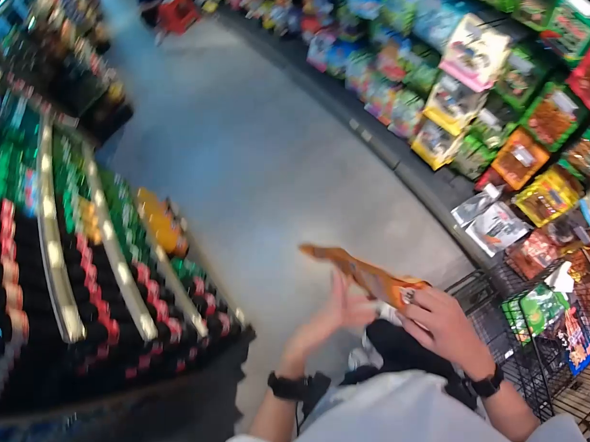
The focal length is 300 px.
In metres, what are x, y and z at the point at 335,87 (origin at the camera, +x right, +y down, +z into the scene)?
(0.237, -0.869, 1.764)

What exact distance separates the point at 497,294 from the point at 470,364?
1.214 metres

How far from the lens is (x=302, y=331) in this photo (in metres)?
0.402

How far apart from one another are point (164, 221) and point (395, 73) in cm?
140.2

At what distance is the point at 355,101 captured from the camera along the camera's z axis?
171.5cm

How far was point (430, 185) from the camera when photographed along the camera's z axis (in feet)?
4.879

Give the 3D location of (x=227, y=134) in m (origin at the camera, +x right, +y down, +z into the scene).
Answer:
(-0.436, -0.554, 1.797)

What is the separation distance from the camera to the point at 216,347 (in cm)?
132.3

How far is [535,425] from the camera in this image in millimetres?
256

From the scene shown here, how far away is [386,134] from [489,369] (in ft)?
4.959

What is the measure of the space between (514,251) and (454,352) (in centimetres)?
116.6

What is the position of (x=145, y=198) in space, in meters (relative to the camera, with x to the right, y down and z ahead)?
(-0.852, -0.144, 1.527)

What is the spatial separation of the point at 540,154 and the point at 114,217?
1.711 m

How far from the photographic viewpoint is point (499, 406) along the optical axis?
287 mm

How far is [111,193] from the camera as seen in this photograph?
117.7cm

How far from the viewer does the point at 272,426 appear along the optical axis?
14.10 inches

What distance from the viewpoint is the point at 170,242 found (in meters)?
1.395

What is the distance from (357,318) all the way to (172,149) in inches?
67.20
